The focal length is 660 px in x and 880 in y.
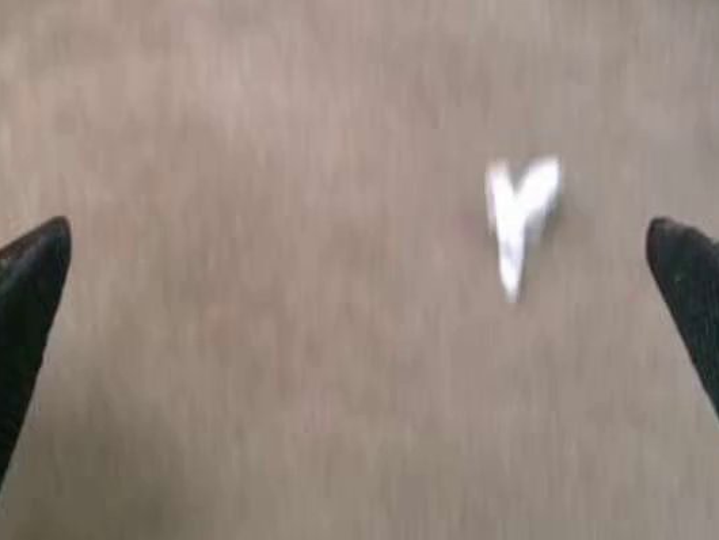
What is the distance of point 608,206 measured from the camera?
0.53m

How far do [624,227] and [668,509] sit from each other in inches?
7.15

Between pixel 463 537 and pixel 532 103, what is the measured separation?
0.33m

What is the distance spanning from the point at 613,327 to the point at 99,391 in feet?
1.11

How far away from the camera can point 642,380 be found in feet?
1.45

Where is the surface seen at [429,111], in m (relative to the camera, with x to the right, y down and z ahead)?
(0.060, -0.105, 0.588)

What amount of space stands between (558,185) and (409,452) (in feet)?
0.69

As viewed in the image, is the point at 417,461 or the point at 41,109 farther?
the point at 41,109

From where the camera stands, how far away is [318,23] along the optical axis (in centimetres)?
65.4

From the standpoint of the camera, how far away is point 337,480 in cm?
38.7

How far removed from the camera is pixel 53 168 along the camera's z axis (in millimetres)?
511

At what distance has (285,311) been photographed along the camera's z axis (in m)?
0.45

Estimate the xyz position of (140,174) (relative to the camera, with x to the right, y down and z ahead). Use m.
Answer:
(-0.176, -0.057, 0.515)

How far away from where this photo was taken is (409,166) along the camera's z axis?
1.783ft

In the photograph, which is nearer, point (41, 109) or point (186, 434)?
point (186, 434)

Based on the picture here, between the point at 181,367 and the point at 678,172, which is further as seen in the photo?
the point at 678,172

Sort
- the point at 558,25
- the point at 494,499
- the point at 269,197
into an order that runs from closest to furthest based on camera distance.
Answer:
the point at 494,499 < the point at 269,197 < the point at 558,25

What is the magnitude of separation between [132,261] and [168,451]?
125mm

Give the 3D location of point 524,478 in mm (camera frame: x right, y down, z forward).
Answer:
(94, 90, 397)

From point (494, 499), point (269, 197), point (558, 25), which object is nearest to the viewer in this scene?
point (494, 499)

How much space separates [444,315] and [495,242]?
0.237ft

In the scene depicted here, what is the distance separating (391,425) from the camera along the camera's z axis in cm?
40.9

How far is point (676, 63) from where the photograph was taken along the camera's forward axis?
653 mm
